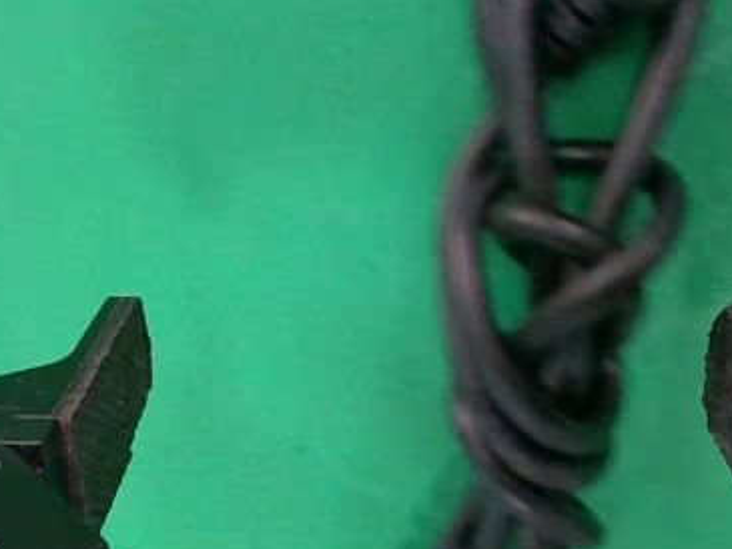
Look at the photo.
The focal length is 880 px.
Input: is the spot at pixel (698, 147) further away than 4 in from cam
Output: yes
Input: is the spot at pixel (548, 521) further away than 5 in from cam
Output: yes
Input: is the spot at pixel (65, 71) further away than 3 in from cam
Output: yes
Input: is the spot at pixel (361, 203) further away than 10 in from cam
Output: no
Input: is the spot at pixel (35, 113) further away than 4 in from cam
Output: yes
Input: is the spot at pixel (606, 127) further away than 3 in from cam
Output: yes
